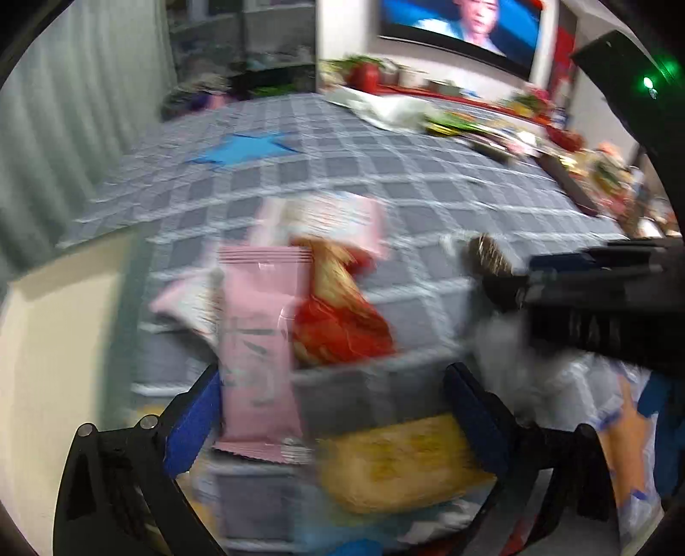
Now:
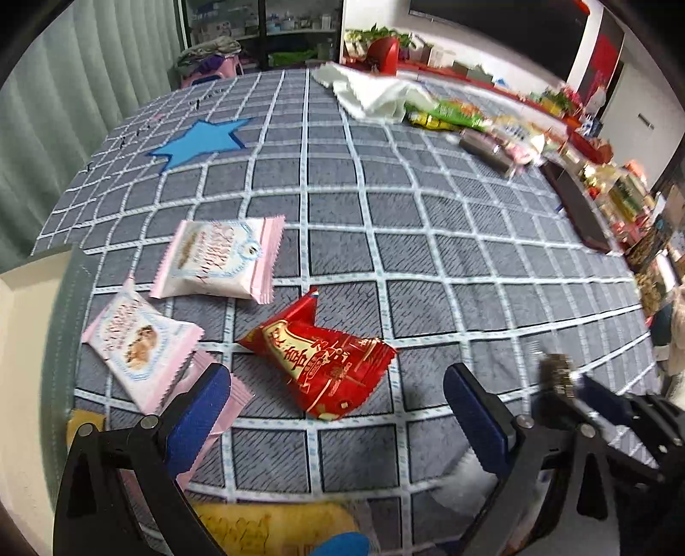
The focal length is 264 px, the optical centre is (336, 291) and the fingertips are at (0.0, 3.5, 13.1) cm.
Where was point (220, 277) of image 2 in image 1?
[339, 236]
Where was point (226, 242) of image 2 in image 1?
[335, 210]
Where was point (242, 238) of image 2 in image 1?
[350, 208]
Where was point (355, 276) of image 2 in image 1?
[446, 235]
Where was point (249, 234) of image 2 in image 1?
[356, 205]
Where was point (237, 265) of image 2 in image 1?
[353, 227]
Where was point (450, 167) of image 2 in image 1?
[467, 162]
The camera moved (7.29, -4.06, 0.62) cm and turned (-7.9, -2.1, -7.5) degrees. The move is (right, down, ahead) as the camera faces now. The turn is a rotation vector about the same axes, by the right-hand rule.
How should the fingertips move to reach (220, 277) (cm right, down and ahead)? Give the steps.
Match in image 1: (339, 236)
Lens distortion: small
Corrected for the turn = (339, 236) rotated by (7.9, 2.1, 7.5) degrees = (359, 198)
Parallax in x = 359 − 220 = 139 px
Pixels from centre = 359 − 336 = 23 px
Depth = (focal length × move right − pixels from centre × move ahead) / parallax = (264 × 7.29 − 23 × 0.62) / 139 = (1924.56 − 14.26) / 139 = 1910.3 / 139 = 13.7 cm
Right of the camera ≈ -6.5 cm
Down from the camera ≈ -0.8 cm
Offset = (right, down, depth) − fingertips = (-6.5, -0.8, 13.7) − (0.0, 3.5, 13.1) = (-6.5, -4.3, 0.6) cm
Would the fingertips close on that exact spot? no
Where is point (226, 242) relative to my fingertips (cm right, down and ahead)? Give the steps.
Match in image 1: (335, 210)
Lens distortion: small
Corrected for the turn = (335, 210) rotated by (7.9, 2.1, 7.5) degrees = (359, 169)
Parallax in x = 359 − 226 = 133 px
Pixels from centre = 359 − 336 = 23 px
Depth = (focal length × move right − pixels from centre × move ahead) / parallax = (264 × 7.29 − 23 × 0.62) / 133 = (1924.56 − 14.26) / 133 = 1910.3 / 133 = 14.4 cm
Right of the camera ≈ -6.4 cm
Down from the camera ≈ -2.9 cm
Offset = (right, down, depth) − fingertips = (-6.4, -2.9, 14.4) − (0.0, 3.5, 13.1) = (-6.4, -6.4, 1.3) cm
Would the fingertips close on that exact spot? no
